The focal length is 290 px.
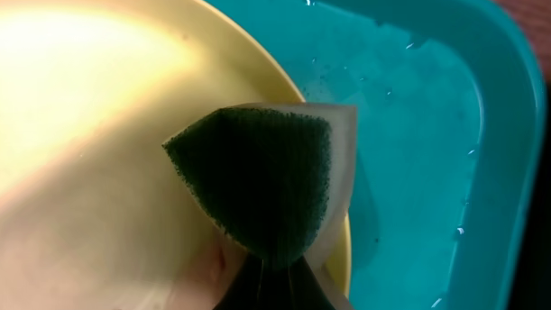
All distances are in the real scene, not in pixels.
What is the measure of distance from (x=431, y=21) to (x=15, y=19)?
15.4 cm

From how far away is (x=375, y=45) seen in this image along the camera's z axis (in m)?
0.120

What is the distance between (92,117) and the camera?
10.3 centimetres

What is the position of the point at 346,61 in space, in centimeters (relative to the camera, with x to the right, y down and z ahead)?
(2.9, -3.8, 11.9)

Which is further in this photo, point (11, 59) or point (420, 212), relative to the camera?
point (420, 212)

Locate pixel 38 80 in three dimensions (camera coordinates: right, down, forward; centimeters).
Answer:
(-8.2, -2.6, 10.0)

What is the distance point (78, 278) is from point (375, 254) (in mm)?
115

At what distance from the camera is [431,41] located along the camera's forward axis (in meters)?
0.123

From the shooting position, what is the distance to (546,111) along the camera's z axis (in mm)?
115

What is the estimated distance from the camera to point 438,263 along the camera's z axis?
12.8cm

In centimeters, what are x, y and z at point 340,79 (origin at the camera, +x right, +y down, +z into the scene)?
(2.6, -3.1, 11.8)

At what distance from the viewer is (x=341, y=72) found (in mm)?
118

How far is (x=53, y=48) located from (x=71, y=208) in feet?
0.186

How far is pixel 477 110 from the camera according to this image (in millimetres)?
128

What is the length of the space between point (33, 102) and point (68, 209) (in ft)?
0.129

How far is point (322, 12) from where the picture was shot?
11.6 cm

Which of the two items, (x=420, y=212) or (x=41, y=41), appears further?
(x=420, y=212)

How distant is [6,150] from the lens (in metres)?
0.099

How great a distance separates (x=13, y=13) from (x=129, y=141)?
0.187ft

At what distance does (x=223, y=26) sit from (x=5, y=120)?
82 millimetres
